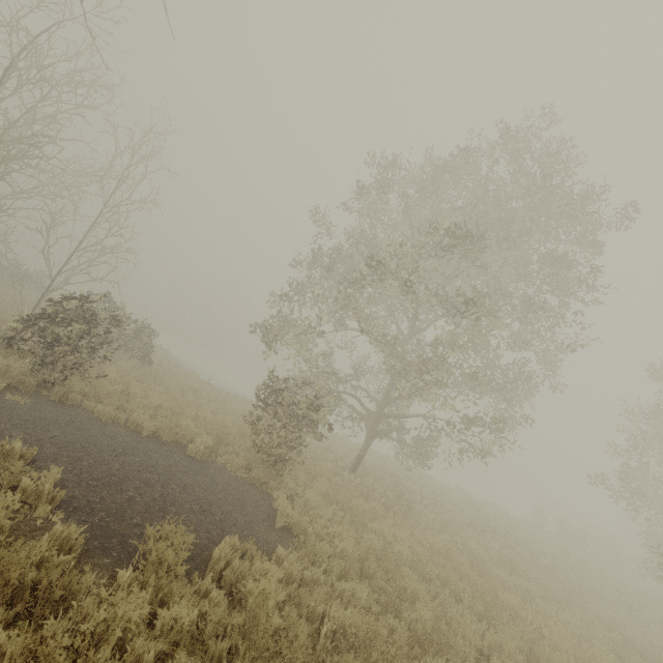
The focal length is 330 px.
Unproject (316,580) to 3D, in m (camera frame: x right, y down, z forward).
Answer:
(-0.27, 4.41, 5.87)

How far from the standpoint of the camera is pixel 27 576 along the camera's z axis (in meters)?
3.57

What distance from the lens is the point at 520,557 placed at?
12.9 m

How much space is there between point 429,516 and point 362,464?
379cm

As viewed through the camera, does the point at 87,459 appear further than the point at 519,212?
No

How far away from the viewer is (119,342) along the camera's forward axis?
16.2 metres

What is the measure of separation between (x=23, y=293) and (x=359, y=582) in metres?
25.1

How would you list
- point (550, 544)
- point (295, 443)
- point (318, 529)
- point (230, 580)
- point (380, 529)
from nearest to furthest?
point (230, 580) → point (318, 529) → point (380, 529) → point (295, 443) → point (550, 544)

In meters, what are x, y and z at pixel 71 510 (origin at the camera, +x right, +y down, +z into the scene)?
(-4.01, 2.76, 5.12)

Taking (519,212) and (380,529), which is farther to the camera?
(519,212)

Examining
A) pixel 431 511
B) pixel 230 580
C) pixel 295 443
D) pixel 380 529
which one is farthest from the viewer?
pixel 431 511

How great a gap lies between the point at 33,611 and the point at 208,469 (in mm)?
5781

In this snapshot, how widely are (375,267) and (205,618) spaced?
828 centimetres

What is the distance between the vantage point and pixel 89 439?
758 centimetres

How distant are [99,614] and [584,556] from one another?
2866cm

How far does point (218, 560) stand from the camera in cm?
515

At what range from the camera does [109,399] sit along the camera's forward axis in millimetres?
9695

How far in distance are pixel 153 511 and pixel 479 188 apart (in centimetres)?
1440

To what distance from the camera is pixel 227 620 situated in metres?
4.08

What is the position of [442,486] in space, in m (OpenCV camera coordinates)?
(7.01, 9.75, 20.88)

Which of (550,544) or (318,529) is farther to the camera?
(550,544)

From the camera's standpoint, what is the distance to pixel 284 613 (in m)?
4.47

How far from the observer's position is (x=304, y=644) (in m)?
4.37
